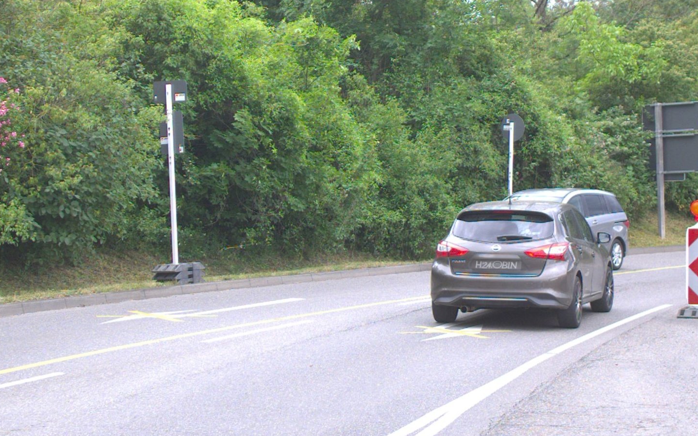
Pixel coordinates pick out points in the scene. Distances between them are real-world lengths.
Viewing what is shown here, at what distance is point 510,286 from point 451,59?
1799 cm

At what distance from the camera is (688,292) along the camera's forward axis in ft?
89.6

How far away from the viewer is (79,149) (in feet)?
76.6

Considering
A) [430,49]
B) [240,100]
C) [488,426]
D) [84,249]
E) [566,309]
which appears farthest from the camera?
[430,49]

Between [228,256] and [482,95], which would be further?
[482,95]

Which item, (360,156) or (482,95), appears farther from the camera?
(482,95)

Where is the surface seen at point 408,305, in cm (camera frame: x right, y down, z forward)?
(83, 122, 2342)

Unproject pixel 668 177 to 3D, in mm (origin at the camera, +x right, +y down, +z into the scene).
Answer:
(8454, -1061, 44282)

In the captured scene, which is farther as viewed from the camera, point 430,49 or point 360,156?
point 430,49

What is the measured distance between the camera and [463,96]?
36343 millimetres

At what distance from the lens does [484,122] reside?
119 ft

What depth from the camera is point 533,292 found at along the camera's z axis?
63.0 ft

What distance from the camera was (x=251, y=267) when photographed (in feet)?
96.2

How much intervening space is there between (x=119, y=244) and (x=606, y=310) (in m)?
8.95

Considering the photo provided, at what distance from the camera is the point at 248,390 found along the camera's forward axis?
13.7 m

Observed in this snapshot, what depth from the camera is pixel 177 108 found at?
89.6 ft

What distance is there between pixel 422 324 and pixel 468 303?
1.28 metres

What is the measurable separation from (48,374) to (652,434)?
563cm

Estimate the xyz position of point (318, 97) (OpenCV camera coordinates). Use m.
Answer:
(-0.57, -2.20, 30.47)

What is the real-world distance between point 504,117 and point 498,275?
62.5 ft

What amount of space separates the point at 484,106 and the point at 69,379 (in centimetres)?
2250

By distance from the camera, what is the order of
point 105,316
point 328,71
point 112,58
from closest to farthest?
point 105,316
point 112,58
point 328,71

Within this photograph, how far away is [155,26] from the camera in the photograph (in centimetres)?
2694
